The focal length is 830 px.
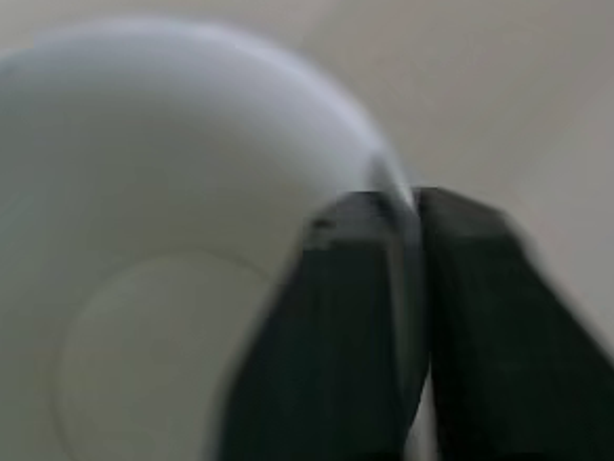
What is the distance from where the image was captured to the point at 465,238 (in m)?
0.081

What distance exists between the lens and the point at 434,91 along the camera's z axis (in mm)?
197

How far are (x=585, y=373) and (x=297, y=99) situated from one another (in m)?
0.051

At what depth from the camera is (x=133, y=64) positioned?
0.343 ft

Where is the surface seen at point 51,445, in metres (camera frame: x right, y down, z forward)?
(-0.043, 0.036, 0.143)

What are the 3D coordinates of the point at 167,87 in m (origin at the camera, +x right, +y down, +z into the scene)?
(-0.018, -0.019, 0.109)

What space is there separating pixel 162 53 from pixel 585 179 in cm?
11.6

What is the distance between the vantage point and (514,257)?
78 mm

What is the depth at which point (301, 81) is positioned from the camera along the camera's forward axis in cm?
10.3

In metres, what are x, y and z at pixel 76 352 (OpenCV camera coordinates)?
(-0.043, 0.022, 0.156)

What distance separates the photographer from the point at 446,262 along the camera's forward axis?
0.258ft

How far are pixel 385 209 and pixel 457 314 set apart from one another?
22mm

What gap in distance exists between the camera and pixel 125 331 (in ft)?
0.526

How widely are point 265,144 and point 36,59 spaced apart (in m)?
0.032

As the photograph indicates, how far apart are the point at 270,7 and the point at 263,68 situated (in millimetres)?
112

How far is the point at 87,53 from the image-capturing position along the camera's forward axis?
0.103m

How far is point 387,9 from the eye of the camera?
0.668 feet
